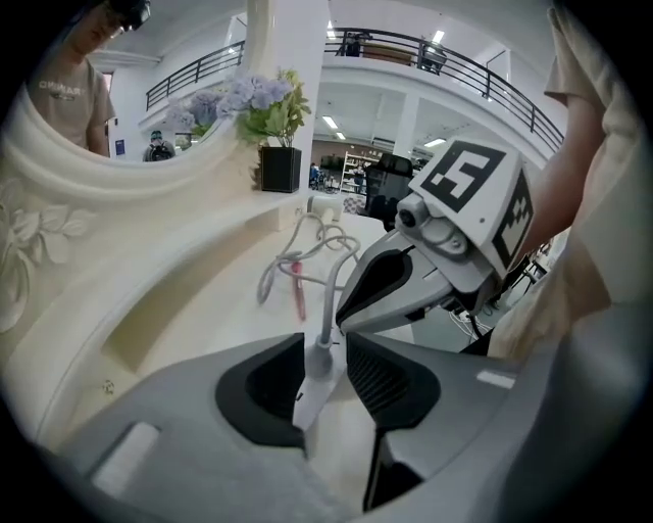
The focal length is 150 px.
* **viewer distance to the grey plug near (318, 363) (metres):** 0.144
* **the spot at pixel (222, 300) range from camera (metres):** 0.200
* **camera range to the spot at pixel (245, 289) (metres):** 0.225
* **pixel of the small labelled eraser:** Not in view
